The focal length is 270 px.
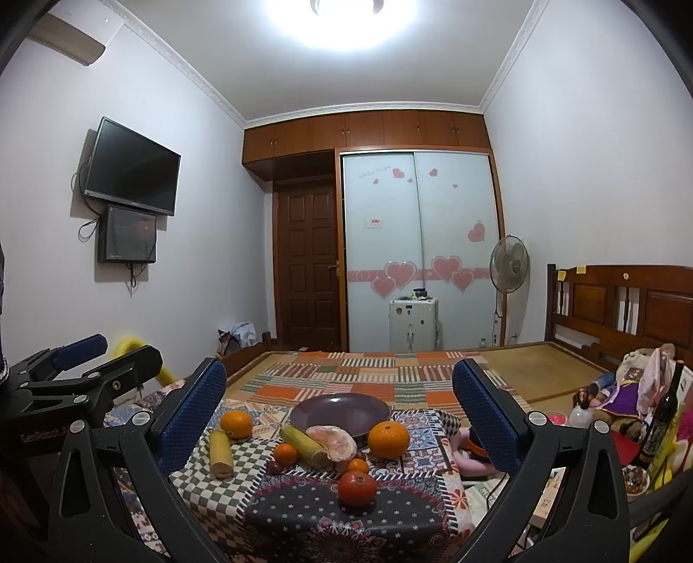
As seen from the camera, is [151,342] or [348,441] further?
[151,342]

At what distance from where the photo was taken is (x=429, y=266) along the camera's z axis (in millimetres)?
2275

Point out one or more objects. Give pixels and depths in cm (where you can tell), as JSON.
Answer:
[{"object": "red tomato", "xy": [357, 487], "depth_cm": 25.1}, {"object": "empty purple plate", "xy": [340, 411], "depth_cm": 51.9}, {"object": "dark bottle", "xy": [660, 415]}]

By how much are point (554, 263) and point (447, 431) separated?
1515 millimetres

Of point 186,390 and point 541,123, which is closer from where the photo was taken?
point 186,390

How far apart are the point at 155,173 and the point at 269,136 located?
1.55m

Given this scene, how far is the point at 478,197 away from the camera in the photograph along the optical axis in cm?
215.8

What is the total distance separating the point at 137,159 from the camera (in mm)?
1064

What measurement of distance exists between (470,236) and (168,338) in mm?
2542

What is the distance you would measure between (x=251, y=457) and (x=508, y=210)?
8.270 ft

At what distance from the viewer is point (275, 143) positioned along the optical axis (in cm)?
242.7

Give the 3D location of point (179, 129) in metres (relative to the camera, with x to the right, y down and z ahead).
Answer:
(-1.177, -1.174, 1.469)

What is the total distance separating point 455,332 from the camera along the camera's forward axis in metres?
2.23

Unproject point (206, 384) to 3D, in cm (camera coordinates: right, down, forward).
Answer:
(-5.3, 3.9, 9.3)

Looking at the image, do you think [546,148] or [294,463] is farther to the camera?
[546,148]

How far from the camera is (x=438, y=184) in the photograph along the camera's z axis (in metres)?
2.23

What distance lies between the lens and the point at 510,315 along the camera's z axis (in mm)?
1933

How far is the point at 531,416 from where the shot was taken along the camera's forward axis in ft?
0.21
